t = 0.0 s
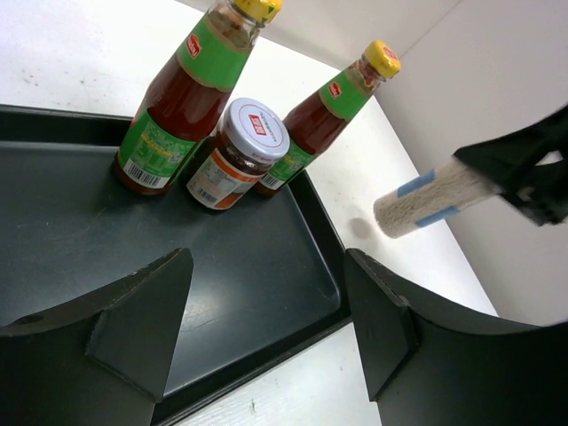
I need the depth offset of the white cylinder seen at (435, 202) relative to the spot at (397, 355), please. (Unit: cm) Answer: 29.9 cm.
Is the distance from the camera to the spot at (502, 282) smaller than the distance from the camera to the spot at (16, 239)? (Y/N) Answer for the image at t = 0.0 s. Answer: N.
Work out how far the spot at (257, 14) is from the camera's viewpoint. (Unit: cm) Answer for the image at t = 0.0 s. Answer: 18.6 cm.
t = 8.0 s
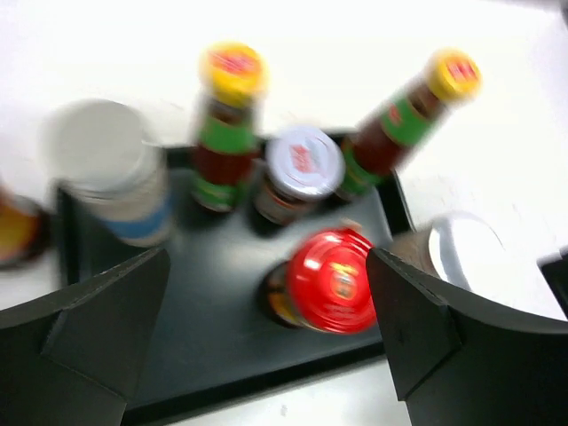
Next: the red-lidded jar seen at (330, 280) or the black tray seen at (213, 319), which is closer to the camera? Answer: The red-lidded jar.
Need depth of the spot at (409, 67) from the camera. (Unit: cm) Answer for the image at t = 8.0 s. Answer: 46.7 cm.
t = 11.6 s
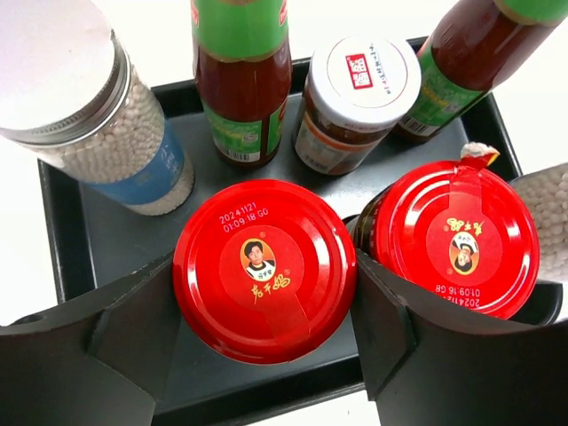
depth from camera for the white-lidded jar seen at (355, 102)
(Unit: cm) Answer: 18.0 cm.
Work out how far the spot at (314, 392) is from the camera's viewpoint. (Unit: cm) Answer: 22.9 cm.
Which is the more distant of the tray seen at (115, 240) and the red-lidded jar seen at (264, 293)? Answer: The tray.
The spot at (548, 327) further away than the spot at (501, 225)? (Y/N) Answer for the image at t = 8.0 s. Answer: N.
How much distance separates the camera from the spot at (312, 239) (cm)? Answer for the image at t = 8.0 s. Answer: 22.3 cm.
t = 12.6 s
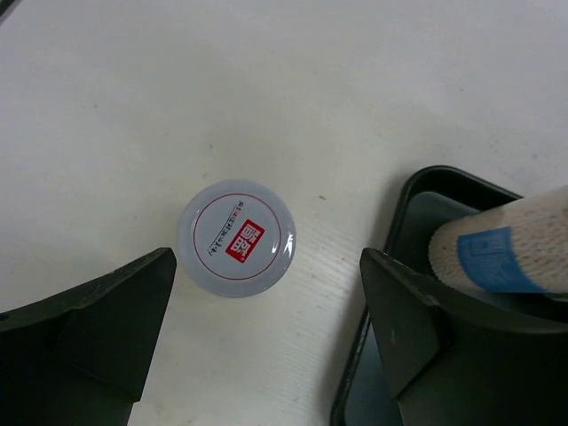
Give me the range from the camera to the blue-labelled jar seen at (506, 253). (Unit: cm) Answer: 20.3 cm.
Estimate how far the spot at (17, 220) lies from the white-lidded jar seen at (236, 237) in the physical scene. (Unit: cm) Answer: 18.9 cm.
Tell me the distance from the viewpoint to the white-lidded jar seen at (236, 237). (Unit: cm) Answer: 17.8 cm.
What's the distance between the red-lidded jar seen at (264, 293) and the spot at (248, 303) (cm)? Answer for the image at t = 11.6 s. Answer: 0.7 cm.
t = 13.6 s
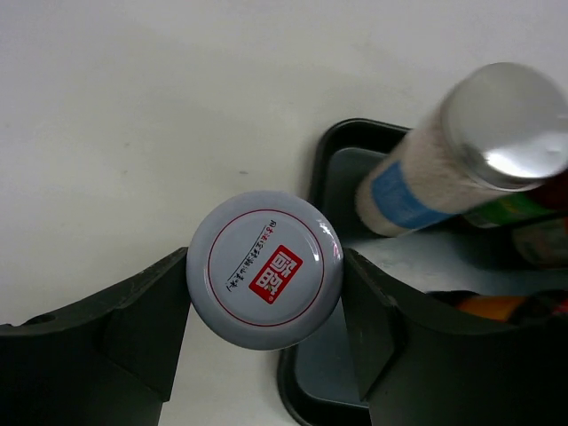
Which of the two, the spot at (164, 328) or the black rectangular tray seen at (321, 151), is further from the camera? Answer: The black rectangular tray seen at (321, 151).
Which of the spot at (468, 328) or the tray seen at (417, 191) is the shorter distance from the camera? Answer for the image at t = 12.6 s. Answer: The spot at (468, 328).
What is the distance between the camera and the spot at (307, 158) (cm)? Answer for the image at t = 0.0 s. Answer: 34.4 cm.
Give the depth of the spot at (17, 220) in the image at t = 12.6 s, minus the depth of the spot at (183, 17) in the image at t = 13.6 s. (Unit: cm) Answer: -6.6 cm.
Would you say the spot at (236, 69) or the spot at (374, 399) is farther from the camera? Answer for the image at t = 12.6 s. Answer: The spot at (236, 69).
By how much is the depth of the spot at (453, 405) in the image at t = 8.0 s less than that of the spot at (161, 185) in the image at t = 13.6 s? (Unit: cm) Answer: 20.6 cm.
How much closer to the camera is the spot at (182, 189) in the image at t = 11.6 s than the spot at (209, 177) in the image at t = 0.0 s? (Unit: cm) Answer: 6.0 cm.
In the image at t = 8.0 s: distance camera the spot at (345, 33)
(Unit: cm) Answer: 45.9 cm.
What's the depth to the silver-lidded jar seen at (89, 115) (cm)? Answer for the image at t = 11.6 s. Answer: 11.9 cm.
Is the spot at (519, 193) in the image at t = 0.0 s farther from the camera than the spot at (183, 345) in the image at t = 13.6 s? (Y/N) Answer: Y.
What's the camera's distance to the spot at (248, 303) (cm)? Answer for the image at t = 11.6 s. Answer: 11.8 cm.
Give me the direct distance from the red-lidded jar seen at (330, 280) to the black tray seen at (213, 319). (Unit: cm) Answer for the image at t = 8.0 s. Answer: 15.2 cm.
